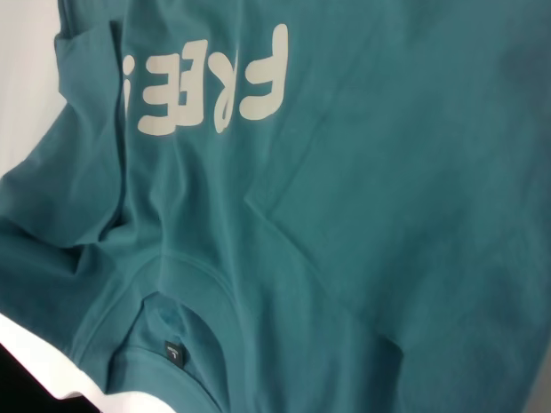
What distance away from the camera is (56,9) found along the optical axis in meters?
0.566

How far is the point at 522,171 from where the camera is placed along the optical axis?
181mm

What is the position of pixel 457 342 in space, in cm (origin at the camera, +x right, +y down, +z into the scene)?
(6.5, 4.9, 19.3)

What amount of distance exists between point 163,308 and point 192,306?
0.128 feet

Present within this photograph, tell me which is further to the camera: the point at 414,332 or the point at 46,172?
the point at 46,172

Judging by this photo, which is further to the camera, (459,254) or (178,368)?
(178,368)

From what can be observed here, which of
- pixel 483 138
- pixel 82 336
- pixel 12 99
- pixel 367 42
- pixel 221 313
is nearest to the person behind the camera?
pixel 483 138

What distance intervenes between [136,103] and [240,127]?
11.7 centimetres

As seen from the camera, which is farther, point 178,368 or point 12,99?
point 12,99

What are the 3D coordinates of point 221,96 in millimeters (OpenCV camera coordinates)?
(-31, -64, 315)

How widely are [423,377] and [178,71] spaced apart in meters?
0.245

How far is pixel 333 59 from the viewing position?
0.812ft

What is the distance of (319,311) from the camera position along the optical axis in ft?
0.800

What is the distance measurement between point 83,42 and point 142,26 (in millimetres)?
104

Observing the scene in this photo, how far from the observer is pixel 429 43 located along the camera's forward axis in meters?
0.211

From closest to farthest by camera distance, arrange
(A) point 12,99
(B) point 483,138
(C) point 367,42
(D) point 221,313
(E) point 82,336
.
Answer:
(B) point 483,138
(C) point 367,42
(D) point 221,313
(E) point 82,336
(A) point 12,99

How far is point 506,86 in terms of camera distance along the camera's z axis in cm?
18.6

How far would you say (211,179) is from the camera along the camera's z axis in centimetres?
31.3

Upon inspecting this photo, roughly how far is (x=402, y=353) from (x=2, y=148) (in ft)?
2.075

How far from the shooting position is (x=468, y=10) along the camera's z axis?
20.0 centimetres

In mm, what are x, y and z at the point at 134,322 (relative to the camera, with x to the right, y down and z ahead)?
(-99, 82, 379)

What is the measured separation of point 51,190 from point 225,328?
0.234 metres

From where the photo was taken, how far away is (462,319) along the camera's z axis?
19.2 cm
